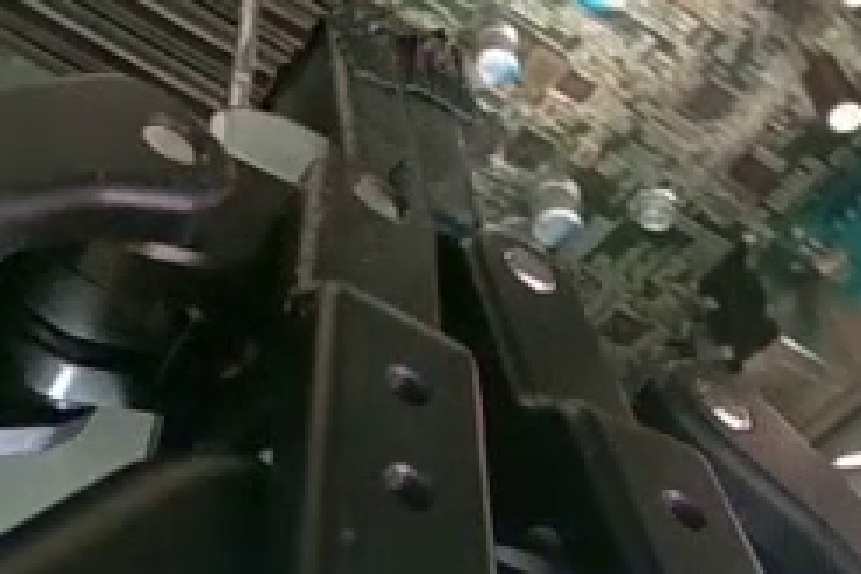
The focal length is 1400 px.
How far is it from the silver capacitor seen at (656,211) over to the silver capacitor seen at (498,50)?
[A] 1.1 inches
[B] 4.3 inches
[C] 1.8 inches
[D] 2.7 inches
C

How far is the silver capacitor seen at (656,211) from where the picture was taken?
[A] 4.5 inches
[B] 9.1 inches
B

